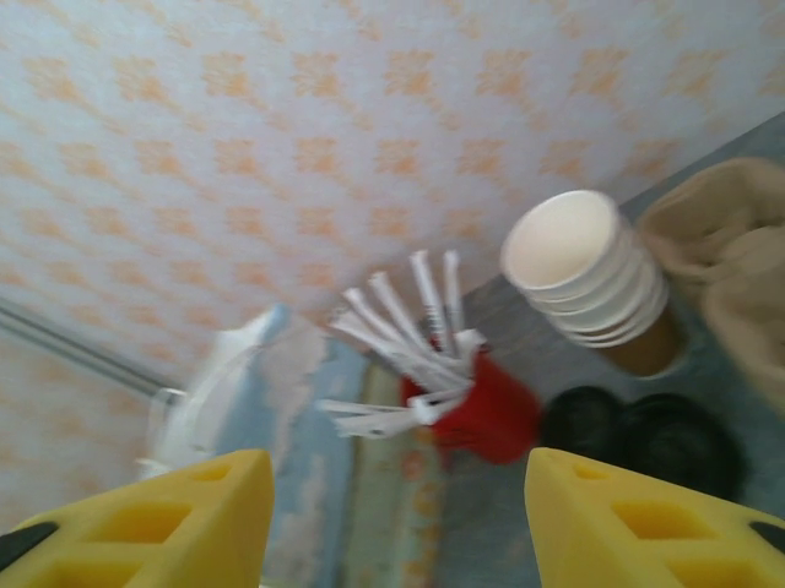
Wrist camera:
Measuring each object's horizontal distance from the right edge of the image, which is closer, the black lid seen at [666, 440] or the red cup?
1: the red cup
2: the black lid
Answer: 2
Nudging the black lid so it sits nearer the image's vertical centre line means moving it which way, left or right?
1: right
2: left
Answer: 2
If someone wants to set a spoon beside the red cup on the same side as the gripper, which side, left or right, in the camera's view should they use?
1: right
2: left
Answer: 2
